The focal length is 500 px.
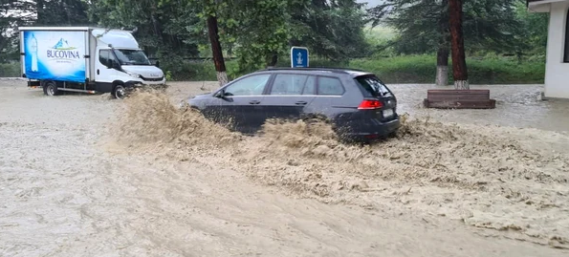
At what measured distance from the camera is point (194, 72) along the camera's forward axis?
35.5 meters

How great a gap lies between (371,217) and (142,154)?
4819mm

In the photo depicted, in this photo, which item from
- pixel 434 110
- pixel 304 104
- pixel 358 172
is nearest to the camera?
pixel 358 172

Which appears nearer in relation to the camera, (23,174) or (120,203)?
(120,203)

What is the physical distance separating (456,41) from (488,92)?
209cm

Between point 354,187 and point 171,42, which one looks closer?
point 354,187

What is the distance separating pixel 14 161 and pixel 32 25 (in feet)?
110

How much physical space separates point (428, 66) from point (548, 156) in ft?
86.6

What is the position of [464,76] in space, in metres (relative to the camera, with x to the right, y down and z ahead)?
(5.78, -1.66, 15.99)

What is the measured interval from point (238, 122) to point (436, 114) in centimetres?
660

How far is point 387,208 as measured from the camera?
18.5 feet

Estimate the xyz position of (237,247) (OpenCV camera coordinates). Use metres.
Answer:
(-0.43, 1.09, 4.53)

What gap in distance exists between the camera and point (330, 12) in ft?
90.8

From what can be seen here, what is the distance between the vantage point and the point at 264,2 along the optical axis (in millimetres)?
15028

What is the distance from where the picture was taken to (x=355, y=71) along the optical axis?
893cm

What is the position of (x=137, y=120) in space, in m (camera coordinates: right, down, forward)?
(-3.08, -0.16, 10.43)

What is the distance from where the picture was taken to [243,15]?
15716 millimetres

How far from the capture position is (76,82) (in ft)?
71.2

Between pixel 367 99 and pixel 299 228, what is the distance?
3750 mm

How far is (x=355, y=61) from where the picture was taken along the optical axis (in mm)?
35894

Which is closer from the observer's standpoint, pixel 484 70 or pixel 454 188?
pixel 454 188

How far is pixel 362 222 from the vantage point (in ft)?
17.2

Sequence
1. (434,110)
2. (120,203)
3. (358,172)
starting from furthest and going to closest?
(434,110) > (358,172) > (120,203)
